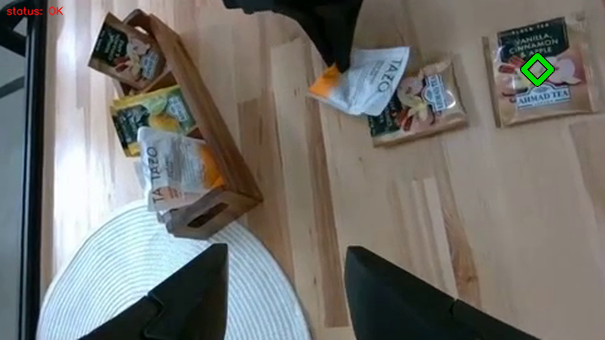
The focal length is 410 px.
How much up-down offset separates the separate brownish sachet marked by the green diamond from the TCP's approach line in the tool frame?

1.6 inches up

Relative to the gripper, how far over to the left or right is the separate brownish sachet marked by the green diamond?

7.9 inches right

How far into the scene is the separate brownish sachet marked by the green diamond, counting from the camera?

around 11.9 inches

